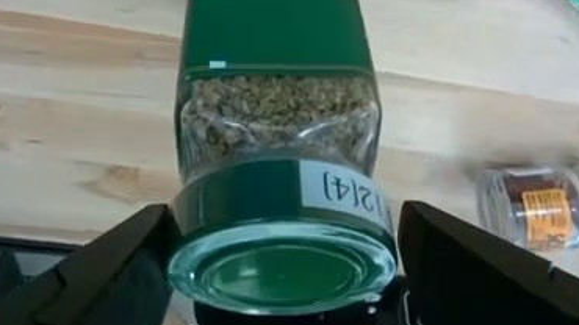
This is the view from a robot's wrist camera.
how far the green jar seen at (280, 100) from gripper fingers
28 millimetres
